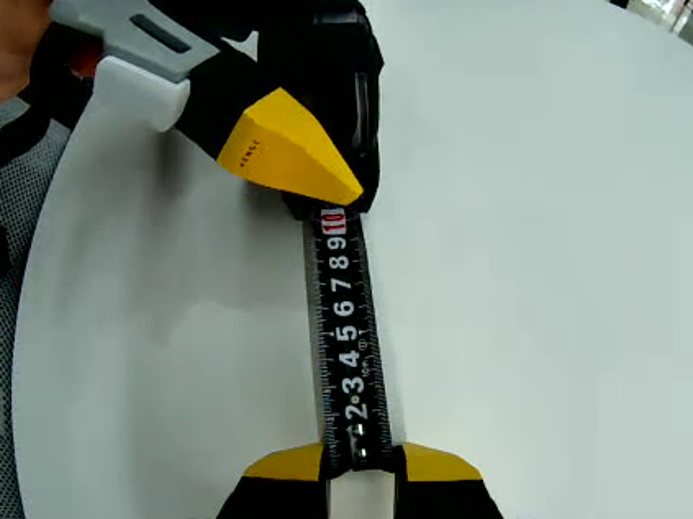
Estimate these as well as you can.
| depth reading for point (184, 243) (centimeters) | 17 |
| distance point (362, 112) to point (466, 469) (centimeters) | 13 |
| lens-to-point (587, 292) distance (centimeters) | 15 |
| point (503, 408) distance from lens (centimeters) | 13 |
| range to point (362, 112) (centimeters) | 12 |
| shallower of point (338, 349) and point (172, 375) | point (338, 349) |
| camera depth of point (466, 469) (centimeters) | 8 |
